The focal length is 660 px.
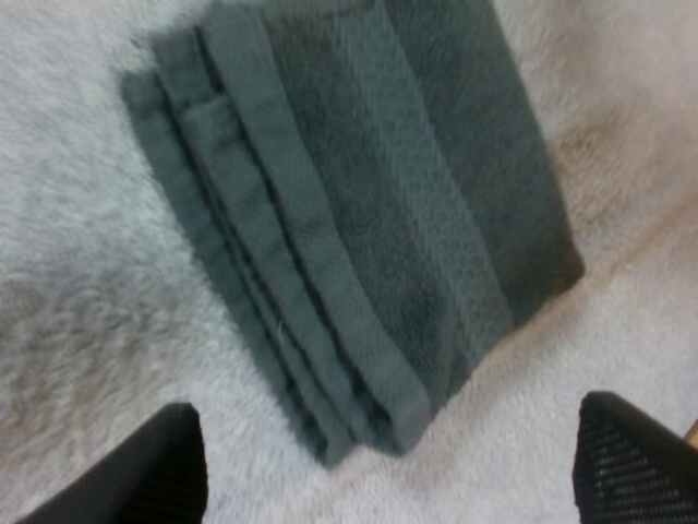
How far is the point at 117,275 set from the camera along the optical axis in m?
0.191

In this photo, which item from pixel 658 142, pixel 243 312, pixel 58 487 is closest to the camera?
pixel 58 487

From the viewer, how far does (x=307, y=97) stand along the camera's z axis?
0.228 m

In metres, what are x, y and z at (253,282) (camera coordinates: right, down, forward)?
(-0.036, 0.003, 0.217)

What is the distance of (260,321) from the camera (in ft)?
0.719

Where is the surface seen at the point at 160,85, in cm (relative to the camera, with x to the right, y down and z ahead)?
(-6.1, -5.7, 20.1)

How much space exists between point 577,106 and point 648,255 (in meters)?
0.099

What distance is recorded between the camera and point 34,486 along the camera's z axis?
0.176m

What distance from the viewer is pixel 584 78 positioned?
33.9cm

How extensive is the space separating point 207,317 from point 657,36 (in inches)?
12.57

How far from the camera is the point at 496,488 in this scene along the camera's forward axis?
291mm

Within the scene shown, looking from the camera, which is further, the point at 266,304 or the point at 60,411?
the point at 266,304

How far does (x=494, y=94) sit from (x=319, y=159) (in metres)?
0.101

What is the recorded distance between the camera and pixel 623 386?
1.170 feet

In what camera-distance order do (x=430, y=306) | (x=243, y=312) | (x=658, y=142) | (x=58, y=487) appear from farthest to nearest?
1. (x=658, y=142)
2. (x=430, y=306)
3. (x=243, y=312)
4. (x=58, y=487)

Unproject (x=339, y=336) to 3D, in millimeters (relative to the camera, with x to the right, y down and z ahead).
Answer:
(-8, 22, 233)

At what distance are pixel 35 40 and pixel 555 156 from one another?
0.231 metres

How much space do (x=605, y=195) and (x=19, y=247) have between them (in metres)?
0.280

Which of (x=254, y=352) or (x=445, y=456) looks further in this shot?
(x=445, y=456)

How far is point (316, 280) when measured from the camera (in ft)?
0.745

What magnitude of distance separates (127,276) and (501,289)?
161 mm

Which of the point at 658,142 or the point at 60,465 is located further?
the point at 658,142

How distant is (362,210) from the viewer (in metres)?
0.242
